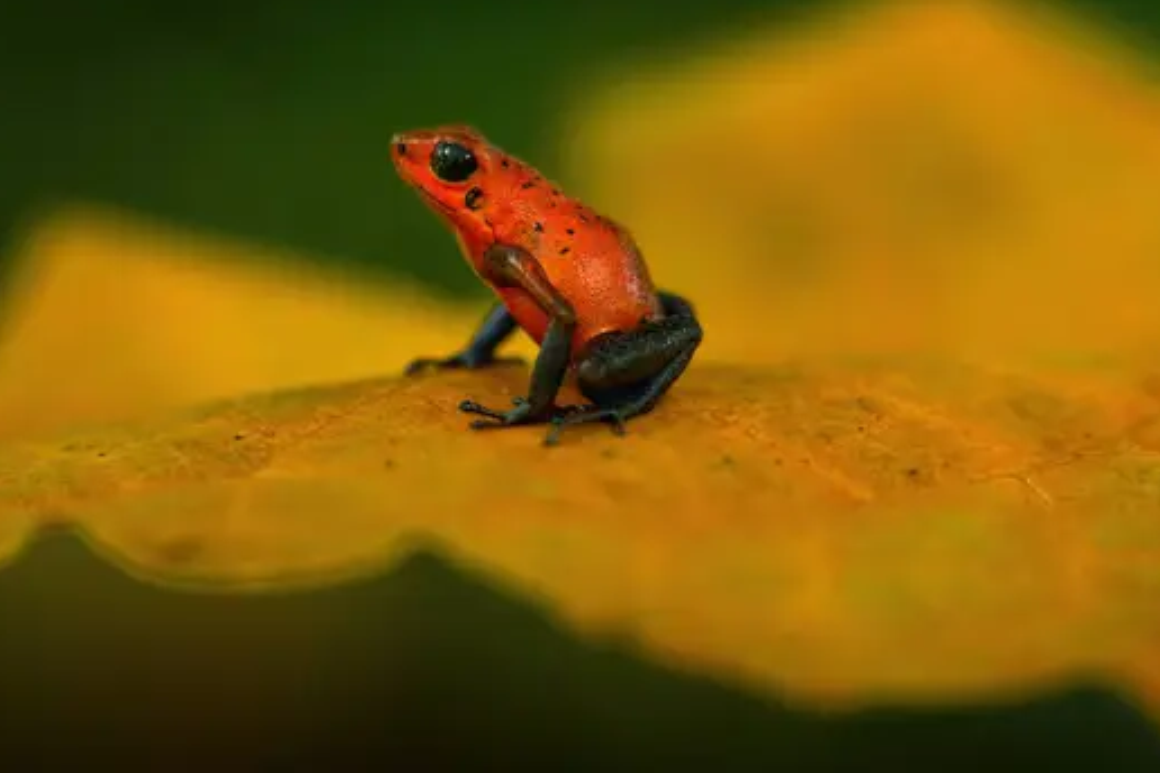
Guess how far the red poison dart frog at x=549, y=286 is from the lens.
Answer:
144 mm.
